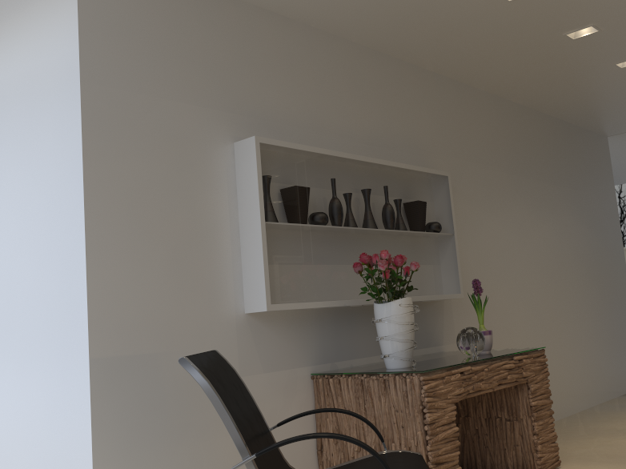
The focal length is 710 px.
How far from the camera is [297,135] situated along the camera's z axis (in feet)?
13.9

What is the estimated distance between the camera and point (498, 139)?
6159 mm

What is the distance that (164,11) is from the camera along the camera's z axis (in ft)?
12.0

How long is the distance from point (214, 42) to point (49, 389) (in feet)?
6.41

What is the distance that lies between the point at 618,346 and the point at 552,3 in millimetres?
4450

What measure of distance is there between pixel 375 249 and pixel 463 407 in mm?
1243

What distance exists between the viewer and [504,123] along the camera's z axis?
630 cm

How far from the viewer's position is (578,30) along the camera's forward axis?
4.85 metres

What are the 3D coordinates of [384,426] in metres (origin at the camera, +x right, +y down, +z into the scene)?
(0.37, 0.98, 3.66)

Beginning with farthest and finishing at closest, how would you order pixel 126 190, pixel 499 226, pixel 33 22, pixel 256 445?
1. pixel 499 226
2. pixel 33 22
3. pixel 126 190
4. pixel 256 445

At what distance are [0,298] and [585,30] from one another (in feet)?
13.4

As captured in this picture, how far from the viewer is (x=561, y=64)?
5555mm

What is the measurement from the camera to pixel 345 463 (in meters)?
3.16

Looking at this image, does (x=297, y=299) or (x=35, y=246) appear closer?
(x=35, y=246)

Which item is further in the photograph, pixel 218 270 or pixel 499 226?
pixel 499 226

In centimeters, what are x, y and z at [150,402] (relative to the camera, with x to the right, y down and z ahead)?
(-74, 76, 328)

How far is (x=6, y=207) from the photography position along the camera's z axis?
3.70 metres

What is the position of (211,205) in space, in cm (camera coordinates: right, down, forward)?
(-52, -15, 370)

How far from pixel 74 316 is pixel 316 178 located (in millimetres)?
1545

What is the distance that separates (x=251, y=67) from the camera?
13.3 ft

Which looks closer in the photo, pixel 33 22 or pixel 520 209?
pixel 33 22

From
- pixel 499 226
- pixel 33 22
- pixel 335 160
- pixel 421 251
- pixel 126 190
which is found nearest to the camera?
pixel 126 190

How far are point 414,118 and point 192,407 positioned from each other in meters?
2.78
